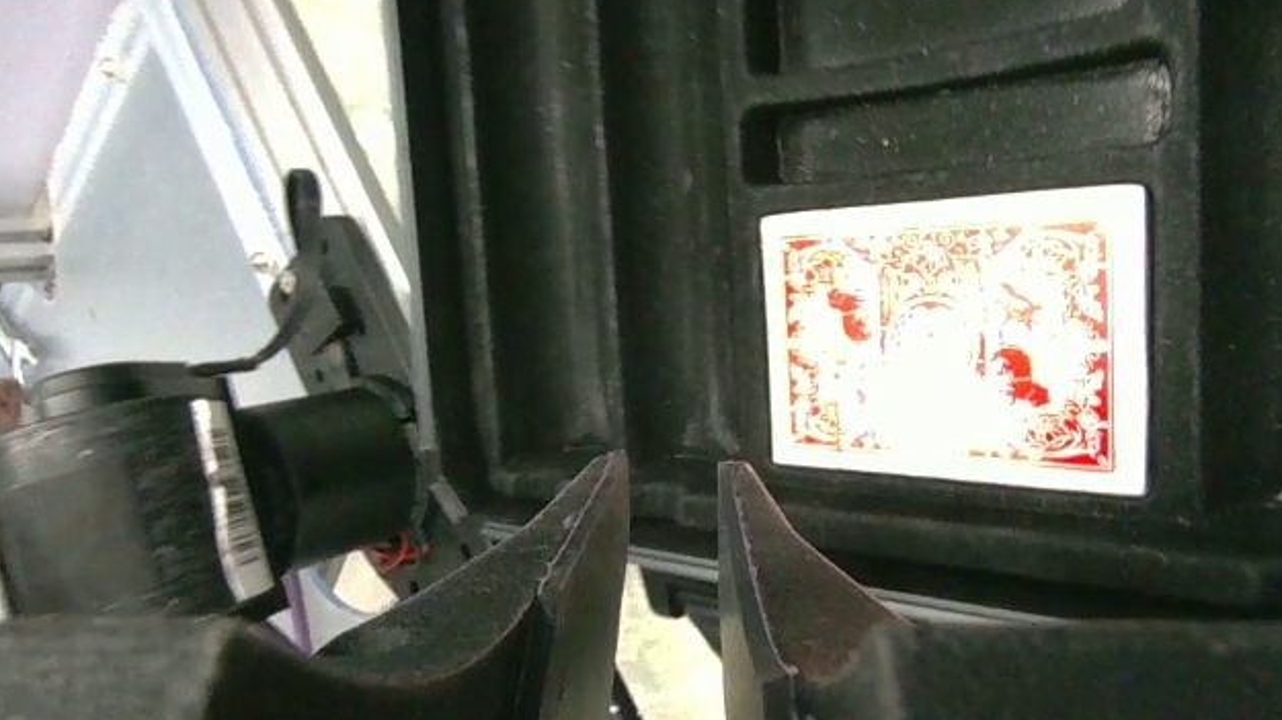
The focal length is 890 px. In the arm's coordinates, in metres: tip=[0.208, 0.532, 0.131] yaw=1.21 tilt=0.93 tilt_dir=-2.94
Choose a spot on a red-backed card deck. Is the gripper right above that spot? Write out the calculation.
Red-backed card deck: pixel (958, 337)
Going straight down, the gripper lands at: (883, 406)
Error right in the image ≈ 0.019 m
Error up in the image ≈ 0.018 m
Image right, in the arm's axes = (cos(yaw), sin(yaw)) = (cos(1.21), sin(1.21)) = (0.353, 0.936)
Image up, in the arm's axes = (-sin(yaw), cos(yaw)) = (-0.936, 0.353)
Move = error right × image right + error up × image up = 0.019 × (0.353, 0.936) + 0.018 × (-0.936, 0.353) = (-0.010, 0.024) m
New position = tip + move = (0.208, 0.532) + (-0.010, 0.024) = (0.198, 0.556) m
Distance to move = √((-0.010)² + 0.024²) = 0.026 m
Lined up (within 0.02 m)? 0.026 ≥ 0.02, so no
